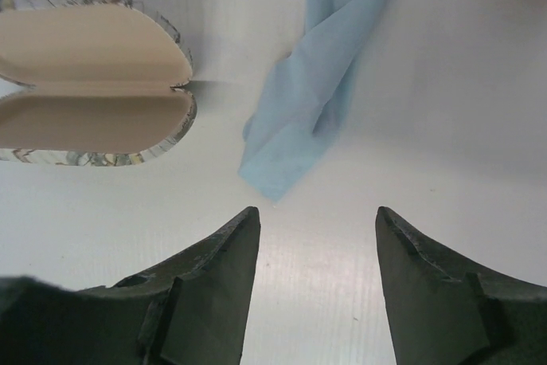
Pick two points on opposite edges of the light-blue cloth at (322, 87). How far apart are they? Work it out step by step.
Real size ≈ 4.5 cm
Endpoints: (275, 66), (349, 100)
Size in the image = √((349 − 275)² + (100 − 66)²) = 81 px
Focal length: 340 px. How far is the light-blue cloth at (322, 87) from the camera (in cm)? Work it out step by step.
Depth = focal length × real size / size in the image = 340 × 4.5 / 81 = 18.9 cm
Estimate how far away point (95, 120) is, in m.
0.196
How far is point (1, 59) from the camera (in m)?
0.215
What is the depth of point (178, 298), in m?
0.062
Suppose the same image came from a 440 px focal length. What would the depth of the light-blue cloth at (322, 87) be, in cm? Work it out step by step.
Depth = focal length × real size / size in the image = 440 × 4.5 / 81 = 24.4 cm
